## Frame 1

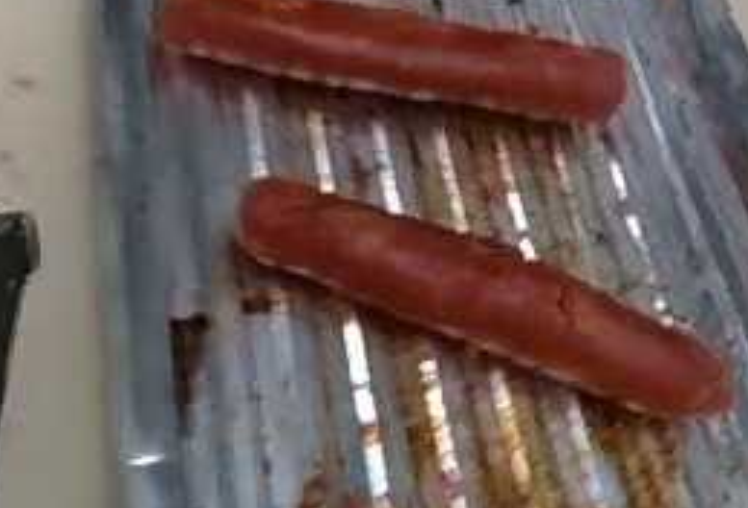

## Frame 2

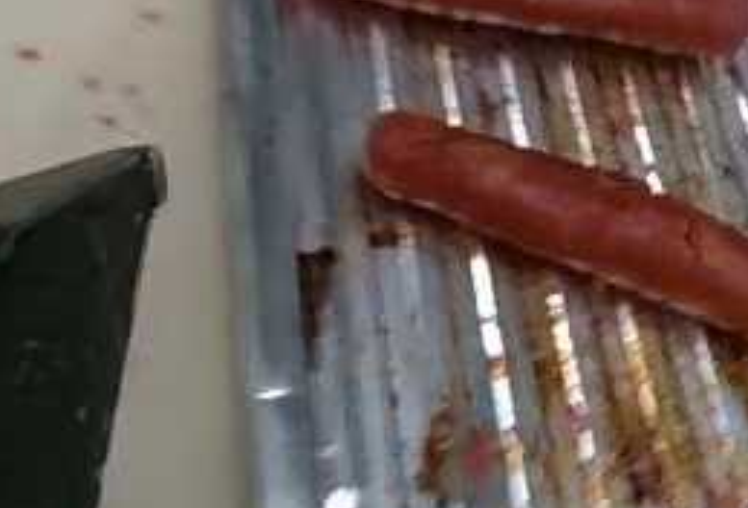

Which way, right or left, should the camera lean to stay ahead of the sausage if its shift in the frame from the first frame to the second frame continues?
right
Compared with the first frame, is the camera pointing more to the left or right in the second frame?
left
